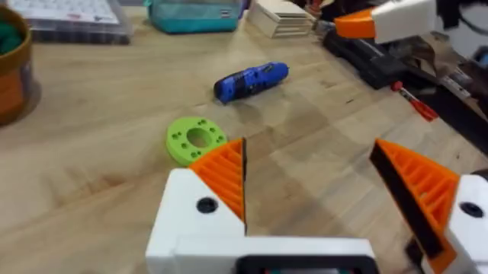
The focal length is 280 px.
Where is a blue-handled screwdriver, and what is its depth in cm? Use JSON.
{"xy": [252, 81], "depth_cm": 52.1}
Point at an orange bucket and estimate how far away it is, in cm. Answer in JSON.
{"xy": [11, 68], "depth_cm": 27.9}
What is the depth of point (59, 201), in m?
0.29
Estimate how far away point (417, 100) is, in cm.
85.5
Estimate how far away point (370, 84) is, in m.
0.81
